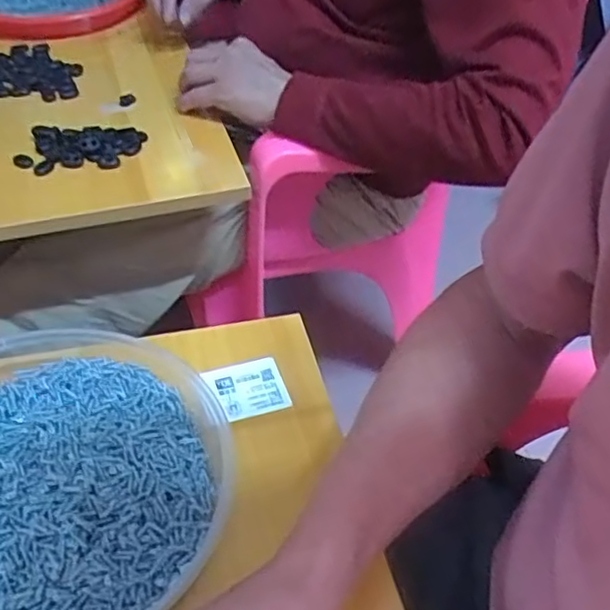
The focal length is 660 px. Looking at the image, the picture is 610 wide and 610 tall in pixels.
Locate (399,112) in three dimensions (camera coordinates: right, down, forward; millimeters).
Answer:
(90, -182, 650)

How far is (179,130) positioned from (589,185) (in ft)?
1.808

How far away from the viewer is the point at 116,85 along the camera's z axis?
0.806 meters

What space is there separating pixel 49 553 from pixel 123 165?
43.1cm

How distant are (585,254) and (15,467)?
33.2 centimetres

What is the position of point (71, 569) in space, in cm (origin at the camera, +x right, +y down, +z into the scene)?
(-12.4, 14.1, 34.0)

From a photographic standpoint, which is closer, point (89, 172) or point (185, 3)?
point (89, 172)

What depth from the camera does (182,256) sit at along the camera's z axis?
0.783 m

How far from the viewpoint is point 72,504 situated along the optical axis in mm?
365

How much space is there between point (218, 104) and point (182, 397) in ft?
1.342

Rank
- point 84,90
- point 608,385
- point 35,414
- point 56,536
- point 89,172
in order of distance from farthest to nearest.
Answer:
point 84,90 → point 89,172 → point 35,414 → point 56,536 → point 608,385

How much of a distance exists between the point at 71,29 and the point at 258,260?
376 mm

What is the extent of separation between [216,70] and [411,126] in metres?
0.217

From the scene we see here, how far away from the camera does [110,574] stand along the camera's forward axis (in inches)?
13.48

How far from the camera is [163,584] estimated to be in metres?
0.347

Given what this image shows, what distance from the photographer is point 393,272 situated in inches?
38.71

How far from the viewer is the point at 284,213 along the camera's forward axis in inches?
30.54

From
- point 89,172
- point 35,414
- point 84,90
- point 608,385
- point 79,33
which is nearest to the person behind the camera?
point 608,385

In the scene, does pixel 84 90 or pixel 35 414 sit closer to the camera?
pixel 35 414

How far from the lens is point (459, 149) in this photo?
0.649 m

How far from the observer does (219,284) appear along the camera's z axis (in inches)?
32.76

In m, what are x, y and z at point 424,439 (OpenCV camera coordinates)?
(0.066, 0.075, 0.361)
